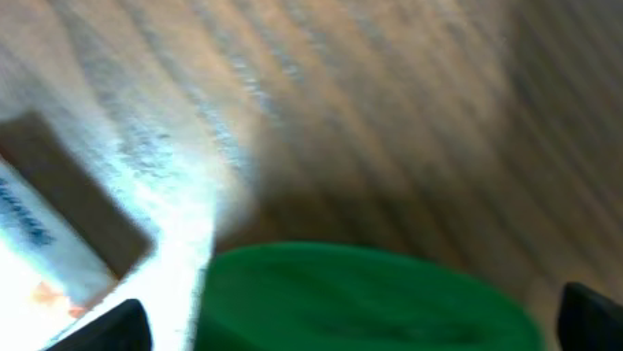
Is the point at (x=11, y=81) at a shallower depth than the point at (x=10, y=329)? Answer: no
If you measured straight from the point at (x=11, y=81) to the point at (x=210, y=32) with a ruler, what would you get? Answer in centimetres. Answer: 5.2 centimetres
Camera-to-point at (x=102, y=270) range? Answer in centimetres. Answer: 11.7 centimetres
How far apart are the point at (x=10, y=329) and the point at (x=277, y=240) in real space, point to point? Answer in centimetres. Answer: 6.1 centimetres
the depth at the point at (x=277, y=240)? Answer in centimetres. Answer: 12.2 centimetres
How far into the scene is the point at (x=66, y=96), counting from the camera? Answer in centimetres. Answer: 11.8 centimetres
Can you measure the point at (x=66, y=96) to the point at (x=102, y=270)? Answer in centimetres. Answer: 4.5 centimetres
